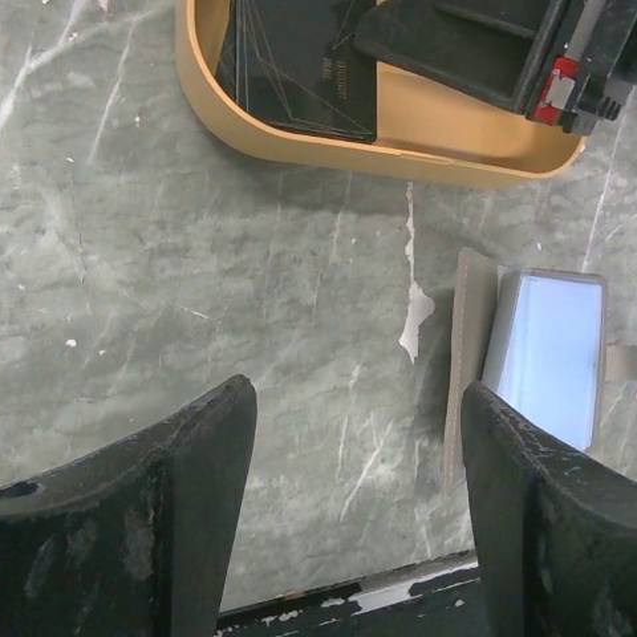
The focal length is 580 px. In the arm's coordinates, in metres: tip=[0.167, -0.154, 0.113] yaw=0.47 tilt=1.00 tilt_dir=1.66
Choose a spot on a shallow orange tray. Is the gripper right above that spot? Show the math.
Shallow orange tray: at (458, 142)
Where the gripper would land: (238, 362)
Gap right in the picture ≈ 0.108 m
Gap up in the picture ≈ 0.110 m
Picture right, in the arm's axes = (cos(yaw), sin(yaw)) = (cos(0.47), sin(0.47)) = (0.892, 0.453)
Picture up, in the arm's axes = (-sin(yaw), cos(yaw)) = (-0.453, 0.892)
Move = gap right × picture right + gap up × picture up = 0.108 × (0.892, 0.453) + 0.110 × (-0.453, 0.892) = (0.047, 0.147) m
Target = tip + move = (0.167, -0.154) + (0.047, 0.147) = (0.214, -0.007) m
Length of the move = √(0.047² + 0.147²) = 0.154 m
Lined up (within 0.02 m)? 0.154 ≥ 0.02, so no
